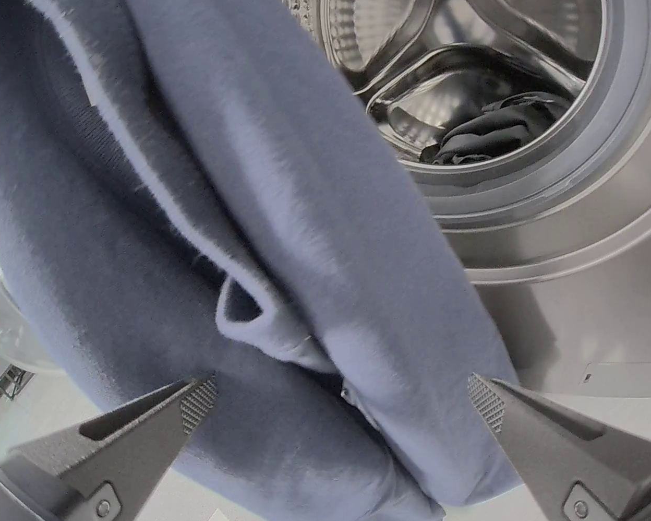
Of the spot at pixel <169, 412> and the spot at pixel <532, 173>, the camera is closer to the spot at pixel <169, 412>.
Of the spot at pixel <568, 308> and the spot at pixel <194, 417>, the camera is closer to the spot at pixel <194, 417>.
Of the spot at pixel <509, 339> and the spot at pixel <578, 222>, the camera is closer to the spot at pixel <578, 222>.
